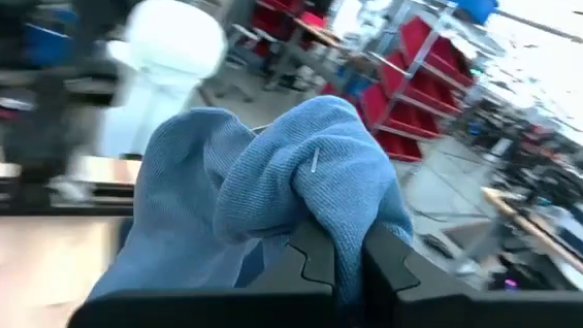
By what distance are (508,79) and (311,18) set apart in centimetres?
243.3

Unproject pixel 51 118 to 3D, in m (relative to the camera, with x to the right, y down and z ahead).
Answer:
(-0.356, -0.068, 0.510)

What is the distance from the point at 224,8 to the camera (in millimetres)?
3817

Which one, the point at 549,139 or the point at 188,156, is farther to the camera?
the point at 549,139

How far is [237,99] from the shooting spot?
362.8cm

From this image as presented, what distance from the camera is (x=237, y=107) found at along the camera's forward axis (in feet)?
11.29

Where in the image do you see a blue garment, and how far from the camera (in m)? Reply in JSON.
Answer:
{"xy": [276, 197], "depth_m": 0.107}

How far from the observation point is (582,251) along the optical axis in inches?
71.63

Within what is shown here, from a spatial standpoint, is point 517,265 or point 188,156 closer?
point 188,156

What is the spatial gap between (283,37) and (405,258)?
4.35 m

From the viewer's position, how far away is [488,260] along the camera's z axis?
7.531 feet

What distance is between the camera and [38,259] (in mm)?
511

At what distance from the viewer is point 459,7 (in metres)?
2.69

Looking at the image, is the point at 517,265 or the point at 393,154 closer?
the point at 517,265

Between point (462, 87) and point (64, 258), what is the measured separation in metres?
3.66

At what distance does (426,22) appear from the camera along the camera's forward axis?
287.4 cm

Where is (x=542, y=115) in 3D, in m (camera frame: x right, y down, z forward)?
(2.716, -0.531, 3.459)

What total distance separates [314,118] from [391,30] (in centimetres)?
341.0
